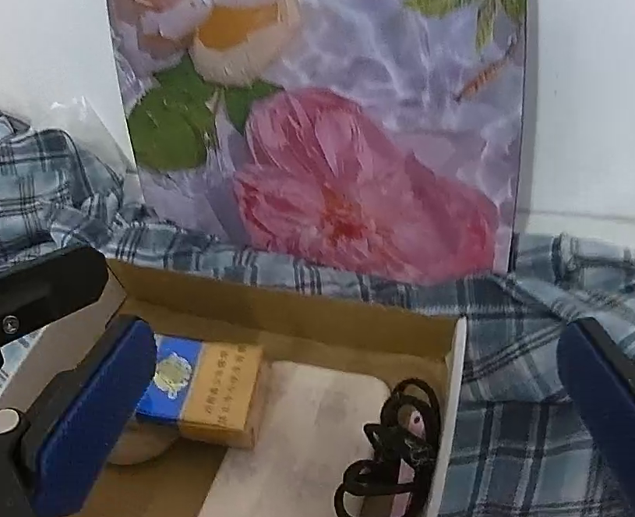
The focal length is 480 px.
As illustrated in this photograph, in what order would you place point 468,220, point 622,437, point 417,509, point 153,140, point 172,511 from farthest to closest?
point 153,140 → point 468,220 → point 172,511 → point 417,509 → point 622,437

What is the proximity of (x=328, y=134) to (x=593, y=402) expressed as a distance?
8.28 inches

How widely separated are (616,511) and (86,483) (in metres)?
0.21

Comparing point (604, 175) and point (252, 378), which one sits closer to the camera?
point (252, 378)

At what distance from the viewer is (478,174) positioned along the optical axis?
23.1 cm

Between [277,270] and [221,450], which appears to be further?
[277,270]

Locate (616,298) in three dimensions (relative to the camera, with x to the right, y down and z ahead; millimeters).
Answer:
(156, 27, 217)

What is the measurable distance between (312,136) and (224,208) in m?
0.10

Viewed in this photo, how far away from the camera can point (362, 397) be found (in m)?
0.23

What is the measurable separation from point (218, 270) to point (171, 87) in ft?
0.42

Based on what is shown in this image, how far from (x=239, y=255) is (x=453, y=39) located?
0.647 ft

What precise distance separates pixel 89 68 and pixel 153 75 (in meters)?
0.13

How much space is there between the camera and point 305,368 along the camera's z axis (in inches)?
9.79

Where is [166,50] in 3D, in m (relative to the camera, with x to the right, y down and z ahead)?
(-0.105, -0.136, 0.290)

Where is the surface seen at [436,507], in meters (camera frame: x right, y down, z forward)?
(0.042, 0.095, 0.159)

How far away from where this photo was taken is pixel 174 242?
344mm

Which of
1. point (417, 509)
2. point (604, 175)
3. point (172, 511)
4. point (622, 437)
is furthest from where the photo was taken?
point (604, 175)

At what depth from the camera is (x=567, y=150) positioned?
0.884ft

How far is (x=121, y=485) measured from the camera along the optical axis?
224 millimetres

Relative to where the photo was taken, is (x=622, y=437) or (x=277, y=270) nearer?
(x=622, y=437)

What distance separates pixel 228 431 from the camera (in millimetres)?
210

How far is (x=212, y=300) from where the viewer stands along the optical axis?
0.28 meters

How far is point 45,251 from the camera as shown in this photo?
37.7cm
